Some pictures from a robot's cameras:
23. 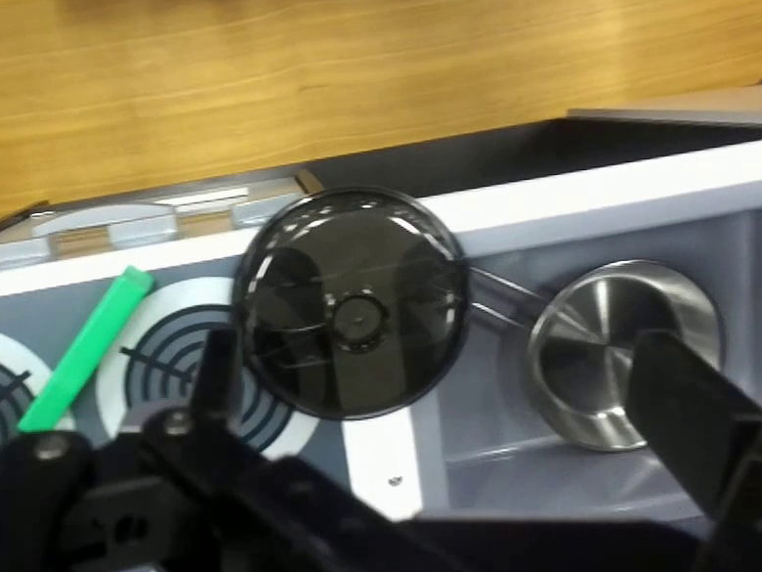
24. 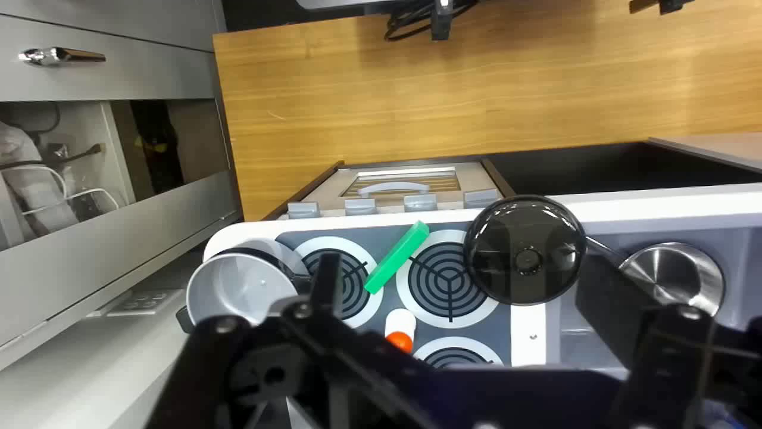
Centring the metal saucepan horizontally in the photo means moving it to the left.
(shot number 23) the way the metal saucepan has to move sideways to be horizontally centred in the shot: left.
